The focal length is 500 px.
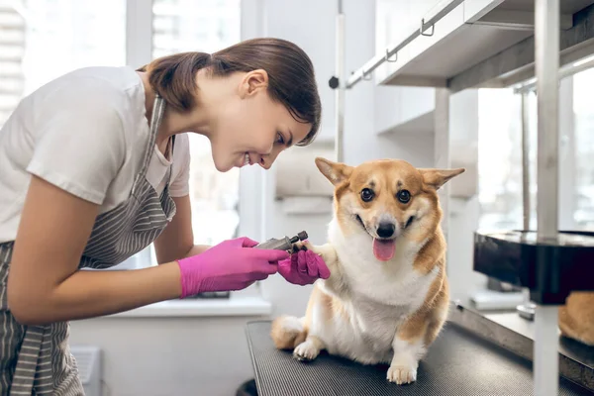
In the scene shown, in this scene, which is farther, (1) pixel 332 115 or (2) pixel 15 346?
(1) pixel 332 115

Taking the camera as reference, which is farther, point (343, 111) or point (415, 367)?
point (343, 111)

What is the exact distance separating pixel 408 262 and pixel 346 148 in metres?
1.05

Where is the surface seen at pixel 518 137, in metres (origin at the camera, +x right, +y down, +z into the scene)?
(0.58, -0.16, 1.32)

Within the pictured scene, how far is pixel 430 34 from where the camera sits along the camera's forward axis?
106 cm

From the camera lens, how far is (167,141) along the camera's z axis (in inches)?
37.8

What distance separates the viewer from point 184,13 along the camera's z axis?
210cm

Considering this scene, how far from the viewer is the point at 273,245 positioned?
96 centimetres

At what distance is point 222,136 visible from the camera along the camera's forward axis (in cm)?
91

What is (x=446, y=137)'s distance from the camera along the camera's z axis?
1450mm

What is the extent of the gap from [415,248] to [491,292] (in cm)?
44

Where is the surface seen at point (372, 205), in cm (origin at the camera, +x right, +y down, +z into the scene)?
(15, 1, 100)

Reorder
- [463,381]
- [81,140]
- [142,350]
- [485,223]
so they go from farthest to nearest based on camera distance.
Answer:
[142,350] → [485,223] → [463,381] → [81,140]

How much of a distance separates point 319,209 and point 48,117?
4.33 ft

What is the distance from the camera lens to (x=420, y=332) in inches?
40.3

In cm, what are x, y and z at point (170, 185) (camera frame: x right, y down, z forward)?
(-27, -3, 109)

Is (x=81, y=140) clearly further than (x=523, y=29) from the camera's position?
No

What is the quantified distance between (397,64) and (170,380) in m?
1.44

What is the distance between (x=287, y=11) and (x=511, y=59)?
1.04m

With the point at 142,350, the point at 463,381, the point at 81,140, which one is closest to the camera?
the point at 81,140

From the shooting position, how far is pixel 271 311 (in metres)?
1.96

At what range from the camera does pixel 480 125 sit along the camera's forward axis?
1385mm

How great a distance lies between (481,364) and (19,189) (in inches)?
37.4
